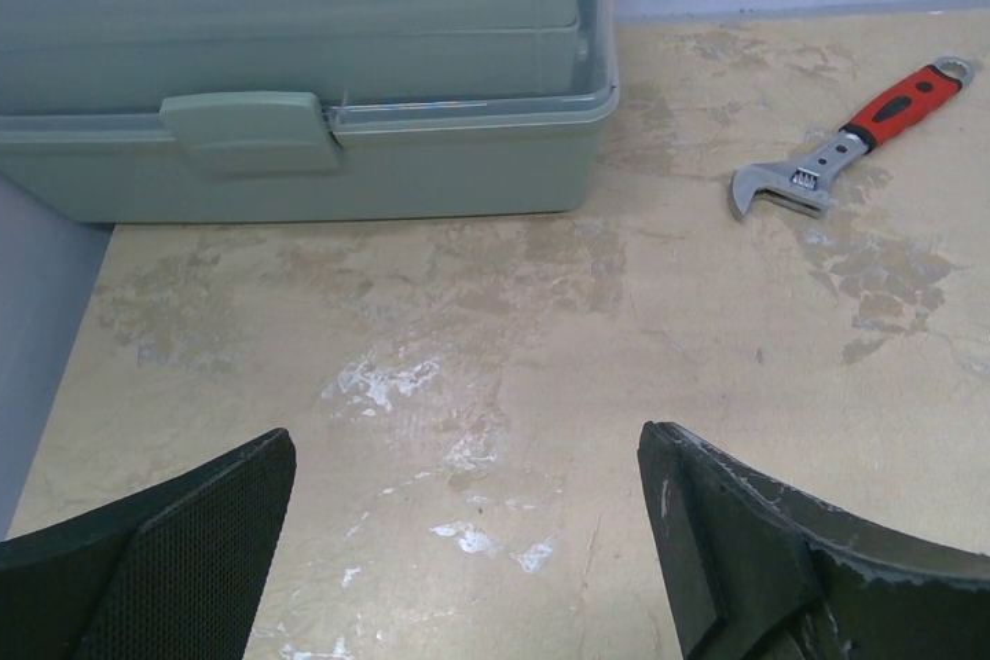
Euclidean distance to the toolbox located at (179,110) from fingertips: 287 millimeters
